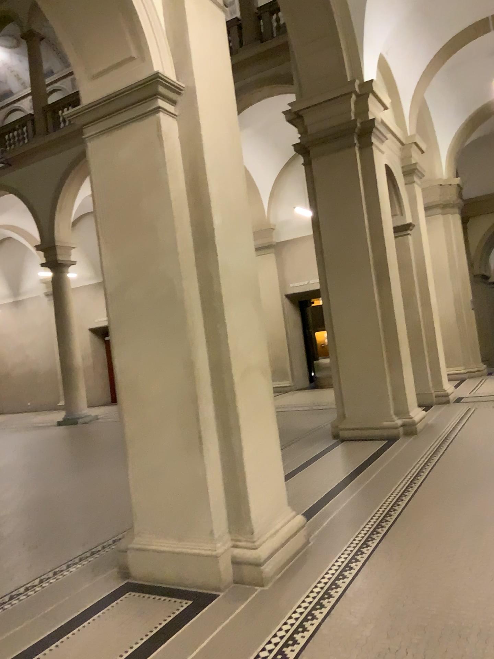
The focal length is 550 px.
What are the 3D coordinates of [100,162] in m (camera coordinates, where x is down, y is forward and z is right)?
(-1.11, 3.79, -1.01)

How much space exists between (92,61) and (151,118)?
61cm

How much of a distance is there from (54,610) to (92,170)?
2843 mm

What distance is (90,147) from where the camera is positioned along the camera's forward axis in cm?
385

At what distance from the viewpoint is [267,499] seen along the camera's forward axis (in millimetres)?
3662

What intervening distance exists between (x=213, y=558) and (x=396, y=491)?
1941 millimetres

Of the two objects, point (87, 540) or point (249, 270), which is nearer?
point (249, 270)

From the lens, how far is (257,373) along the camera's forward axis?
375cm

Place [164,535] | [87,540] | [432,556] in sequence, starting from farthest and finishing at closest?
1. [87,540]
2. [164,535]
3. [432,556]

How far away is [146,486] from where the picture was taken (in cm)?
367

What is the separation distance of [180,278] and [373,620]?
219cm

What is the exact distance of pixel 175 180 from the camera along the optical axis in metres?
3.56

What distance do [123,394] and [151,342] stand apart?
451mm

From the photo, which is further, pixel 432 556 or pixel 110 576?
pixel 110 576

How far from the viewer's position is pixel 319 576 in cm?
326

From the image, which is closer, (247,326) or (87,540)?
(247,326)

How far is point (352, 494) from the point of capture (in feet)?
15.5

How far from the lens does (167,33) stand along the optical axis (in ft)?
11.9

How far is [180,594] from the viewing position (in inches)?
130

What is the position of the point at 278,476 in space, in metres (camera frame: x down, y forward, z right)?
(1.08, 3.85, 0.22)

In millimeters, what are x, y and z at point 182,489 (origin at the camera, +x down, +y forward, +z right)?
(1072, 3529, -406)

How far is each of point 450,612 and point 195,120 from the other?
128 inches

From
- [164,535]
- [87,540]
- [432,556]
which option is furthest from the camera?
[87,540]
